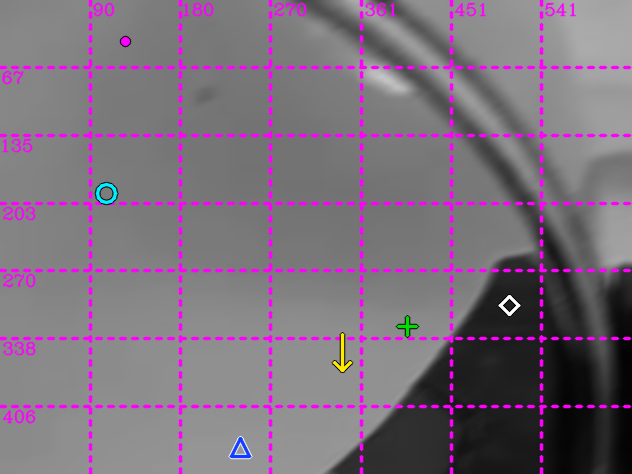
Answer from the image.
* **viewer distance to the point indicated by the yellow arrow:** 12.9 centimetres
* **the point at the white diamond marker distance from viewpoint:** 9.1 centimetres
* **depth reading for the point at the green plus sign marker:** 12.6 centimetres
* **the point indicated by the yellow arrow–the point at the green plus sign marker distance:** 1.0 centimetres
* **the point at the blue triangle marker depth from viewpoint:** 13.1 centimetres
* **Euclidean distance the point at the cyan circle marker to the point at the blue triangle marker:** 3.5 centimetres
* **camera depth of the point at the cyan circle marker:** 12.6 centimetres
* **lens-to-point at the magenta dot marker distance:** 11.8 centimetres
